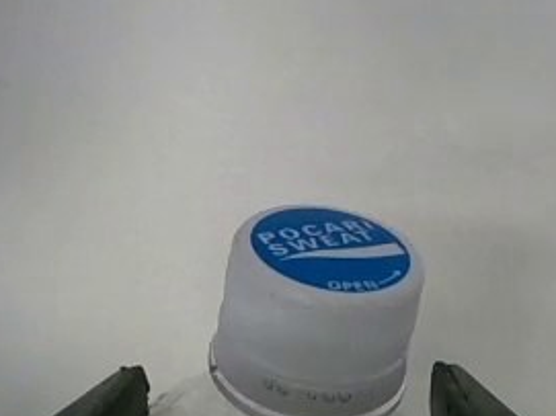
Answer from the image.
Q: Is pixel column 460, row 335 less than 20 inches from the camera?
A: yes
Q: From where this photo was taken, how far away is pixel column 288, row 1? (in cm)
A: Pixel column 288, row 1 sits 24.8 centimeters from the camera.
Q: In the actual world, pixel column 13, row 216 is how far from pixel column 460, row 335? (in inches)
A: The straight-line distance between pixel column 13, row 216 and pixel column 460, row 335 is 8.1 inches.
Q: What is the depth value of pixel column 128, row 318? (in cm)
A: The distance from the camera to pixel column 128, row 318 is 33.4 centimeters.
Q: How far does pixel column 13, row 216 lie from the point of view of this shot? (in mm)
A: Pixel column 13, row 216 is at a depth of 356 millimeters.
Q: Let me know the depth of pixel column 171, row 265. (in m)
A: Measured from the camera, pixel column 171, row 265 is 0.310 meters away.
